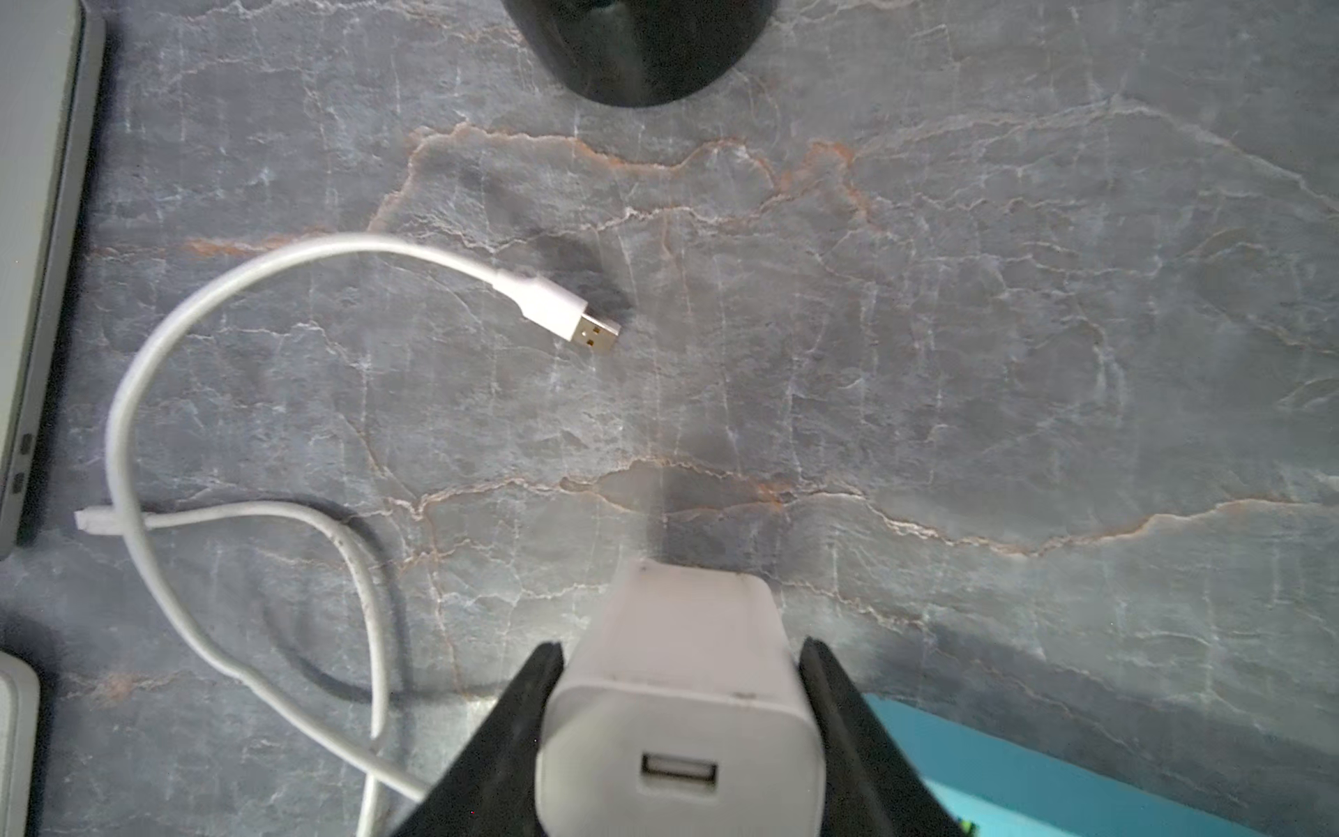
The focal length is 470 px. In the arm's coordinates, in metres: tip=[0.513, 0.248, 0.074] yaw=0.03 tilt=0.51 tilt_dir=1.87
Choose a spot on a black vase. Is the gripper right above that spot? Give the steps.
Black vase: at (634, 54)
Where the gripper would land: (672, 678)
Error right in the image ≈ -0.016 m
Error up in the image ≈ 0.145 m
Image right, in the arm's axes = (cos(yaw), sin(yaw)) = (cos(0.03), sin(0.03)) = (1.000, 0.030)
Image up, in the arm's axes = (-sin(yaw), cos(yaw)) = (-0.030, 1.000)
Move = error right × image right + error up × image up = -0.016 × (1.000, 0.030) + 0.145 × (-0.030, 1.000) = (-0.020, 0.145) m
New position = tip + move = (0.513, 0.248) + (-0.020, 0.145) = (0.493, 0.393) m
Distance to move = √((-0.020)² + 0.145²) = 0.146 m
Lined up (within 0.02 m)? 0.146 ≥ 0.02, so no
